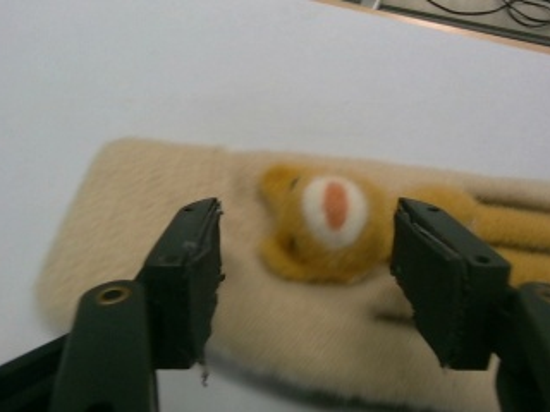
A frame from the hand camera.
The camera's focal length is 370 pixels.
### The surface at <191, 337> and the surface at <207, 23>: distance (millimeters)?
Approximately 198mm

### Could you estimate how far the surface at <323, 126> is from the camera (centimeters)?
Approximately 17.3cm

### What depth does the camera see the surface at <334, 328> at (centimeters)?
Approximately 10.0cm

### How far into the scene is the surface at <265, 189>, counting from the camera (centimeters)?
Approximately 12.8cm

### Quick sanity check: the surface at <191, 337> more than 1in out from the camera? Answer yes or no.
Yes

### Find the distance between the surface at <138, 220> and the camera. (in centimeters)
Approximately 11.6cm

